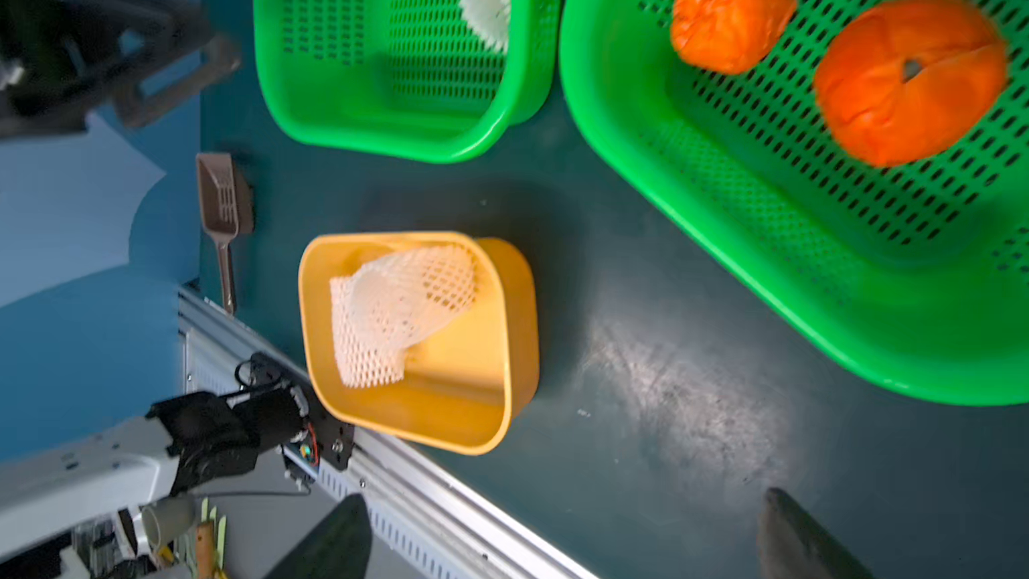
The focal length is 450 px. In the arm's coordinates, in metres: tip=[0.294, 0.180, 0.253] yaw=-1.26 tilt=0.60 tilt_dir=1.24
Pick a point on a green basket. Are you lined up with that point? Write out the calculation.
Green basket: pixel (987, 274)
Going straight down, the gripper lands at: (729, 310)
Error right in the image ≈ 0.121 m
Error up in the image ≈ 0.036 m
Image right, in the arm's axes = (cos(yaw), sin(yaw)) = (cos(-1.26), sin(-1.26)) = (0.306, -0.952)
Image up, in the arm's axes = (-sin(yaw), cos(yaw)) = (0.952, 0.306)
Move = error right · image right + error up · image up = 0.121 · (0.306, -0.952) + 0.036 · (0.952, 0.306) = (0.071, -0.104) m
New position = tip + move = (0.294, 0.180) + (0.071, -0.104) = (0.365, 0.076) m
Length of the move = √(0.071² + (-0.104)²) = 0.126 m
Lined up (within 0.02 m)? 0.126 ≥ 0.02, so no
